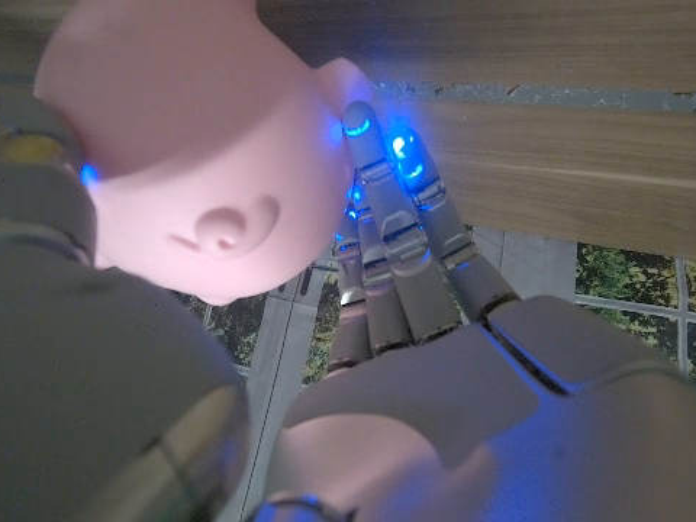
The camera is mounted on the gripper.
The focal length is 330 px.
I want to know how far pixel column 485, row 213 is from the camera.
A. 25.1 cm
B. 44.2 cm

B

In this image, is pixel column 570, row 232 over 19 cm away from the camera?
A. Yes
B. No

A

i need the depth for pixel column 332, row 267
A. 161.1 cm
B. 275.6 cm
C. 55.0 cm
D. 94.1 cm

C

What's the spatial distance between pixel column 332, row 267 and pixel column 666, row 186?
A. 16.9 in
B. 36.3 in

A

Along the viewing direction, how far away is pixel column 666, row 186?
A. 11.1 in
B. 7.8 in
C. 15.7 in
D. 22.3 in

A

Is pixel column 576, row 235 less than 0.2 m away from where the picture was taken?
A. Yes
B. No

B

